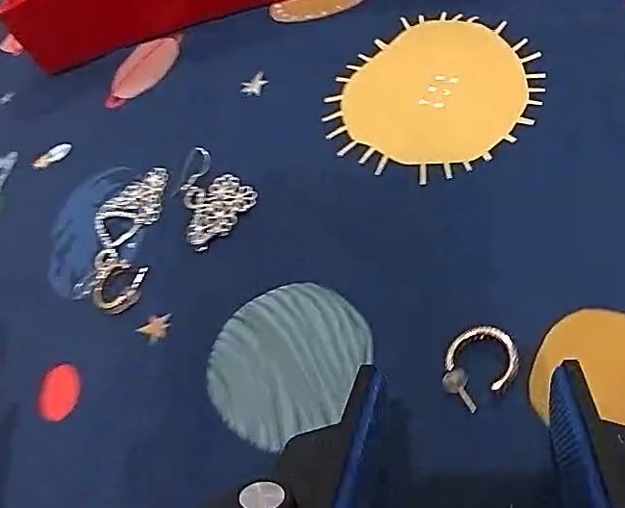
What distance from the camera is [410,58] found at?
19.5 cm

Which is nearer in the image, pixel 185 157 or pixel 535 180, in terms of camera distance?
pixel 535 180

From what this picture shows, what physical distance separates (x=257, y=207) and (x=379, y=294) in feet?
0.174

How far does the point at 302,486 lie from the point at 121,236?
0.146m

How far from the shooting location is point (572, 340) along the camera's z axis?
0.432 feet

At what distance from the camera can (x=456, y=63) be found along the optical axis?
18.6 centimetres

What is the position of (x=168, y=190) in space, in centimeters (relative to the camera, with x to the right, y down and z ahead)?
(-5.2, -2.2, 20.9)

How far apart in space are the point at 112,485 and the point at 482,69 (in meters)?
0.174

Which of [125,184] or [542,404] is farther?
[125,184]

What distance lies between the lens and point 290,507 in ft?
0.253

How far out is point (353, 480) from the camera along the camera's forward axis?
84 millimetres

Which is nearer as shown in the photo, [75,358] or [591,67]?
[591,67]

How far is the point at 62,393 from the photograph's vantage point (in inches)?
7.37

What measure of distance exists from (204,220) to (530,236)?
10.4 cm

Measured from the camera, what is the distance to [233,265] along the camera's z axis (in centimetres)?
18.2

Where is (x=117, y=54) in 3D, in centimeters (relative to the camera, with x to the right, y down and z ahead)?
(-9.9, -9.4, 27.0)

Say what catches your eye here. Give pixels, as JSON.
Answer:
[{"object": "gold hoop earring", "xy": [483, 359]}]

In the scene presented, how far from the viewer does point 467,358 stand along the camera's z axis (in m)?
0.140
